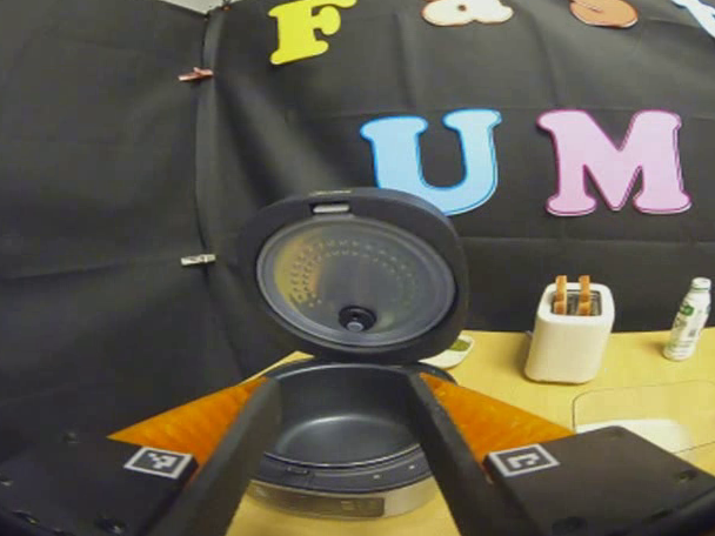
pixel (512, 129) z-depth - 29 inches.
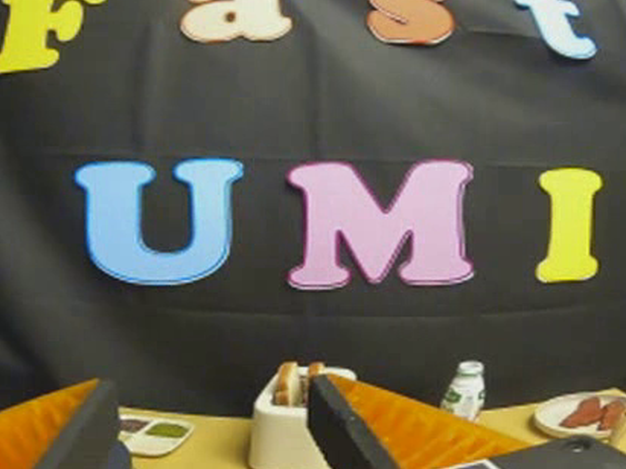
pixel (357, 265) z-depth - 35 inches.
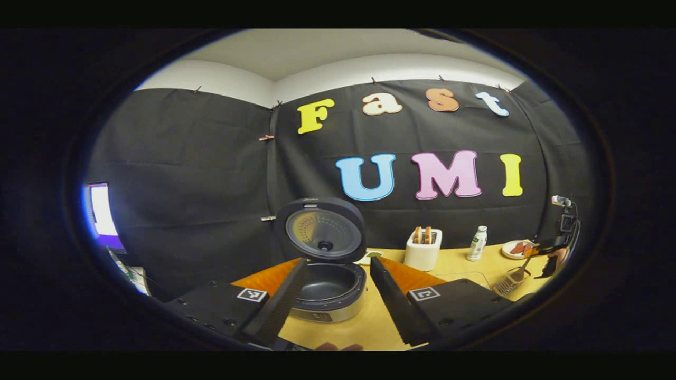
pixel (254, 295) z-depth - 3 inches.
